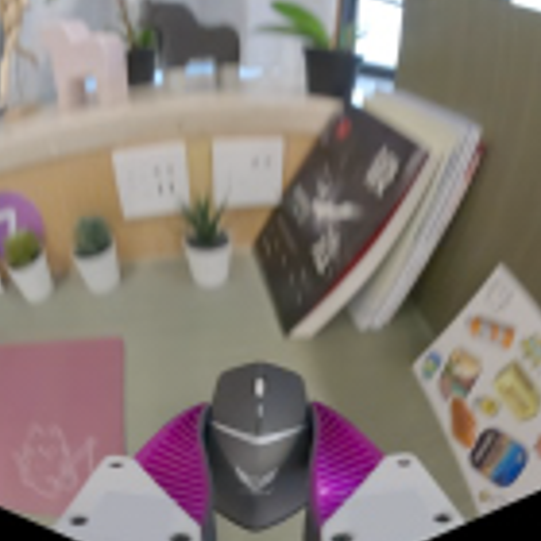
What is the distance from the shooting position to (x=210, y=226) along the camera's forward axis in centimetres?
40.5

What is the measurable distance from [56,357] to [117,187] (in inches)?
8.64

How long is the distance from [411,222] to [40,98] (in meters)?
0.744

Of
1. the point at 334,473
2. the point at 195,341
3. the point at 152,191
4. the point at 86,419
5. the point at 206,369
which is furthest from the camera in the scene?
the point at 152,191

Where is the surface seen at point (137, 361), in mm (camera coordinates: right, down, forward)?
(-142, 97, 335)

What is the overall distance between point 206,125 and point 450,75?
0.288 meters

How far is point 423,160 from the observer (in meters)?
0.259

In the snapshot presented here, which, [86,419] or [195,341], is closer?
[86,419]

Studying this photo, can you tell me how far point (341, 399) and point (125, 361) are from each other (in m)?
0.232

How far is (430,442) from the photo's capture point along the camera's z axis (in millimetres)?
277

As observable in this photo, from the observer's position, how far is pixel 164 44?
0.346 metres

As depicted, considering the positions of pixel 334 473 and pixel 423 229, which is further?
pixel 423 229

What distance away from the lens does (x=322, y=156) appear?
1.283ft

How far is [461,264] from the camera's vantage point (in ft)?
1.081

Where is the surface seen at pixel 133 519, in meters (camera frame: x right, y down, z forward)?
(-0.035, 0.065, 0.064)

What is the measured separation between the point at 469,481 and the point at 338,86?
0.488 metres

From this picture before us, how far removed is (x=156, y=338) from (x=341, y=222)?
23.9 cm

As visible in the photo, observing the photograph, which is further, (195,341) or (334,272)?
(195,341)

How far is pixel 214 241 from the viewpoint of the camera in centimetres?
42.5

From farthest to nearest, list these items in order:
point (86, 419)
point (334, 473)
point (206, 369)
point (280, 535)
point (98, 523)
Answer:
1. point (206, 369)
2. point (86, 419)
3. point (280, 535)
4. point (334, 473)
5. point (98, 523)

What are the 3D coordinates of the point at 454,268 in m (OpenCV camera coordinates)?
(0.208, -0.003, 0.342)

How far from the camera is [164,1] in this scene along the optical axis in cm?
31.0

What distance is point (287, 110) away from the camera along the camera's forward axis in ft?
1.254
